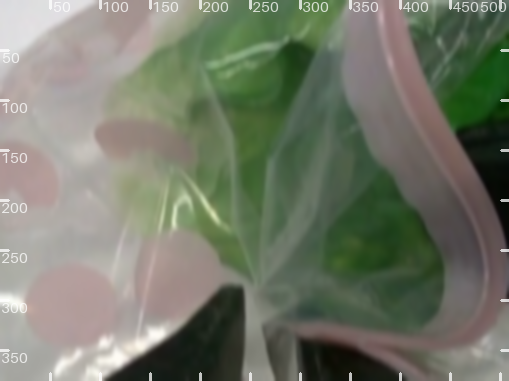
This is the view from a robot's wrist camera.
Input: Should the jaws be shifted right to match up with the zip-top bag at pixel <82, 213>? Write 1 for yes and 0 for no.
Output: 0
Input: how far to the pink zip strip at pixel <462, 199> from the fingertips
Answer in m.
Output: 0.066
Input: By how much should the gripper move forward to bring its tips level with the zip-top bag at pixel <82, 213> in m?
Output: 0.088
